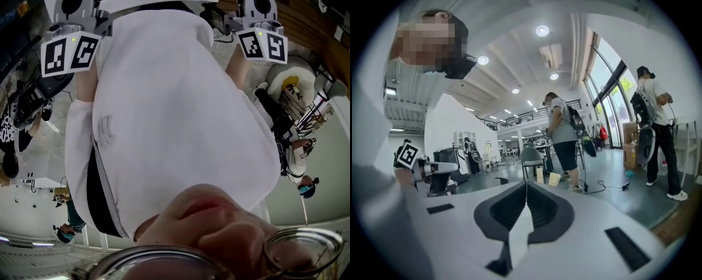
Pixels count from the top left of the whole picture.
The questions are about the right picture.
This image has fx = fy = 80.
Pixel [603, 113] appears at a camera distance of 334 centimetres.
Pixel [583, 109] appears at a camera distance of 529 centimetres.
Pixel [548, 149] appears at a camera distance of 214 centimetres.
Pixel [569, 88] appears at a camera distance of 579 centimetres.
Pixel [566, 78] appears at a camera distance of 539 centimetres.
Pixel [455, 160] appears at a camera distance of 189 centimetres.
